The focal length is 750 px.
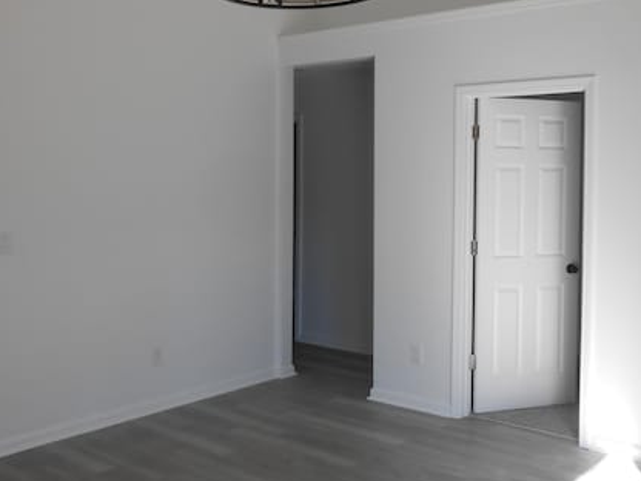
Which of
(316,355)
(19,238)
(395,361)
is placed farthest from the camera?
(316,355)

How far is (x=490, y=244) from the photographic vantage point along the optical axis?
15.8ft

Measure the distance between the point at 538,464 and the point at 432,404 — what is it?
3.31 ft

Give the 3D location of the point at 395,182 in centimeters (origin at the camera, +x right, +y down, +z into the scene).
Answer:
(51, -39, 507)

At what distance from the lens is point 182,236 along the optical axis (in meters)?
5.05

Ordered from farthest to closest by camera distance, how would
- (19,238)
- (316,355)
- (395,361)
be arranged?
(316,355), (395,361), (19,238)

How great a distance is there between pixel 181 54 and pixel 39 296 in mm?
1816

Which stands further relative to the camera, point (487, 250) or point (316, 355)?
point (316, 355)

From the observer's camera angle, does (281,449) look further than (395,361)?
No

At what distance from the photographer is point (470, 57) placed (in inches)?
182

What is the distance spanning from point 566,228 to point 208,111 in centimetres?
255

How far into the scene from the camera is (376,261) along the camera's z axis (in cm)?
522

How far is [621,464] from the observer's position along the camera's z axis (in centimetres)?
409

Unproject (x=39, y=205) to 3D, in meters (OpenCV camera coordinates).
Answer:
(-1.61, -0.20, 4.28)

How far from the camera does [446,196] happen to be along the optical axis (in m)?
4.83

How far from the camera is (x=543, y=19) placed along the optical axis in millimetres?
4304

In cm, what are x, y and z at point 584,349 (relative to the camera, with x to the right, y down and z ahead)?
(151, 62, 432)

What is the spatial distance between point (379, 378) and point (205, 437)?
135 cm

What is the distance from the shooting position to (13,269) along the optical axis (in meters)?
4.20

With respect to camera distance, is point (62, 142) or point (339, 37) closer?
point (62, 142)

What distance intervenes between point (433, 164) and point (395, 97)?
543 millimetres

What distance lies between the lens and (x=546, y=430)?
15.1 ft

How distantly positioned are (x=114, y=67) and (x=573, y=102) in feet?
9.88
